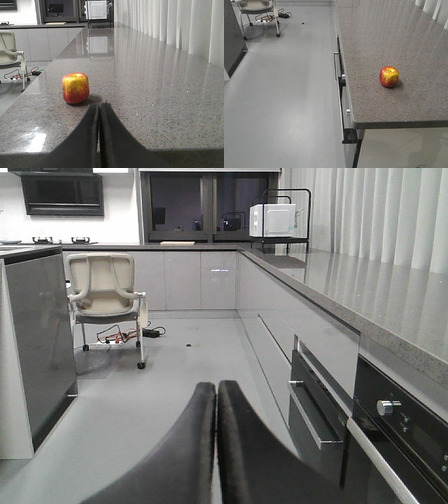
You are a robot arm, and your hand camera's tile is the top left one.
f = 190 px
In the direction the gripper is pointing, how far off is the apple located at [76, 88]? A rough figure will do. 0.29 meters.
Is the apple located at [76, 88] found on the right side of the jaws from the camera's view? No.
